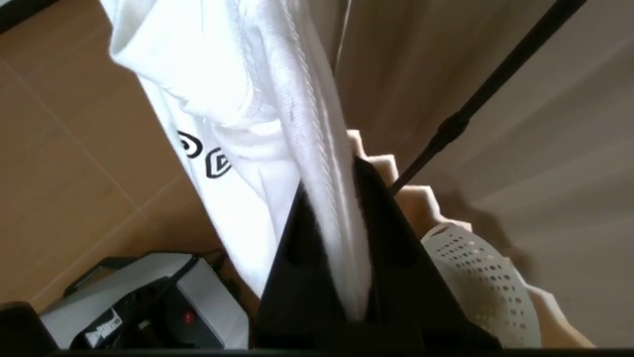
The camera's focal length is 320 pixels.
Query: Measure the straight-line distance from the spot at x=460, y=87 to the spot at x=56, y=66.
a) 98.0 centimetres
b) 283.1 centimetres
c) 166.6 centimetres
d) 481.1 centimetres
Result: c
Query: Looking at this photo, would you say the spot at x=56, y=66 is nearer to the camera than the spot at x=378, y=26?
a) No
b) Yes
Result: a
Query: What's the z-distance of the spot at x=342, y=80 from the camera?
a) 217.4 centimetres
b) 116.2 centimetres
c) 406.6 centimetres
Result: b
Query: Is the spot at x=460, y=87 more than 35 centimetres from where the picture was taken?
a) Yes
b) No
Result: a
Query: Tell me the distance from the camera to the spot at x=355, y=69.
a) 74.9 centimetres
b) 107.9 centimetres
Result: b
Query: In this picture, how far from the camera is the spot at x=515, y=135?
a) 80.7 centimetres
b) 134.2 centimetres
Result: a
